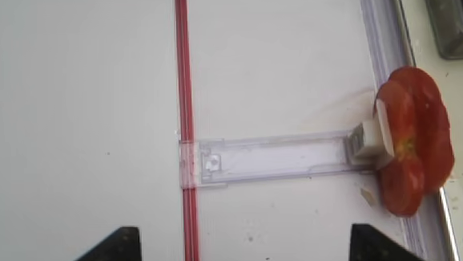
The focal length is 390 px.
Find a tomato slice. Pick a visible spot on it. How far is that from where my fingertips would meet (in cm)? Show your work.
Where the fingertips would meet: pixel (246, 252), depth ≈ 12.1 cm
Tomato slice: pixel (400, 178), depth ≈ 25.9 cm
Forward = object depth - fingertip depth = 25.9 - 12.1 = 13.8 cm
Right of the fingertips ≈ 10.3 cm
Down from the fingertips ≈ -1.7 cm
Straight-line distance = √(forward² + right² + down²) = √(13.8² + 10.3² + (-1.7)²) = 17.3 cm
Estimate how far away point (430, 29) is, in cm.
33.9
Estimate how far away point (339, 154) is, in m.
0.31
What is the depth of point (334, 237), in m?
0.30
